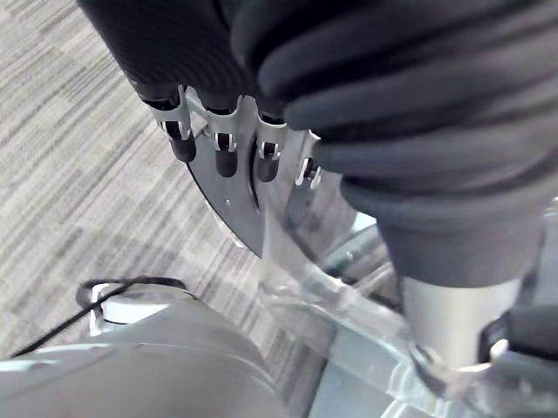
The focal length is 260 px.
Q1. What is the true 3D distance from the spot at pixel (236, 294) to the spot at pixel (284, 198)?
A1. about 408 mm

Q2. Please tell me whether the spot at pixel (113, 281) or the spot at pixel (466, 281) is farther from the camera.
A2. the spot at pixel (113, 281)

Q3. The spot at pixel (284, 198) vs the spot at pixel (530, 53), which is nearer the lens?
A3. the spot at pixel (530, 53)

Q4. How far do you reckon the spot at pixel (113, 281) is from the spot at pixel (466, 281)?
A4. about 570 mm

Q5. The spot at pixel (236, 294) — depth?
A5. about 552 mm

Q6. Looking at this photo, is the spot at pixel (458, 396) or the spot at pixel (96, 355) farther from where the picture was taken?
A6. the spot at pixel (96, 355)

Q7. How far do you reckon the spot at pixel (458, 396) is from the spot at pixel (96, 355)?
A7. about 175 mm

